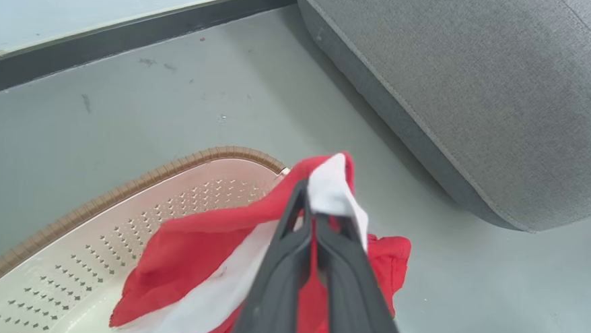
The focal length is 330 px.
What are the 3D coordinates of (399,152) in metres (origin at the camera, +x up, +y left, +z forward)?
(0.026, -0.199, 0.596)

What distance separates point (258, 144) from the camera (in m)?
0.518

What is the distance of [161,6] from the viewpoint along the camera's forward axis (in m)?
0.500

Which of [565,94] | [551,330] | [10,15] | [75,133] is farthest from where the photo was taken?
[551,330]

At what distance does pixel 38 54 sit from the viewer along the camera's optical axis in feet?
1.412

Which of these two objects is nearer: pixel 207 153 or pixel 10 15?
pixel 207 153

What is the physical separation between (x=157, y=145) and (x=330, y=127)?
0.286m

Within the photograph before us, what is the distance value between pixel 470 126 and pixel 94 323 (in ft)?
1.673

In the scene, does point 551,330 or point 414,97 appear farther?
point 551,330

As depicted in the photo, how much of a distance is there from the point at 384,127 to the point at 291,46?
24.0cm

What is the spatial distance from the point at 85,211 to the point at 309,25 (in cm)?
44.9

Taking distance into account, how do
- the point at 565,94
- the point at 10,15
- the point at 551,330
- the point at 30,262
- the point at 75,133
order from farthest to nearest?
the point at 551,330, the point at 75,133, the point at 10,15, the point at 565,94, the point at 30,262

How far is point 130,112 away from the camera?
18.83 inches

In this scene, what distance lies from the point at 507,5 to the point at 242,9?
436 mm

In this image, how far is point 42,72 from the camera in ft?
1.485

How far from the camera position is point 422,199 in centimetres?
56.4

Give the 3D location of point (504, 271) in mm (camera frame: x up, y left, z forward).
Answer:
(-190, -382, 546)

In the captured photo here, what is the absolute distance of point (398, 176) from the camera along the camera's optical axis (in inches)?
22.44

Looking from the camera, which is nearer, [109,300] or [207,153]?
[207,153]

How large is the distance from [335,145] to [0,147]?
1.521ft

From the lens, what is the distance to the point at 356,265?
0.077m

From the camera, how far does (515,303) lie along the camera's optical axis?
1.712ft

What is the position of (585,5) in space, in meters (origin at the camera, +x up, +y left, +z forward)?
(0.171, -0.305, 0.311)
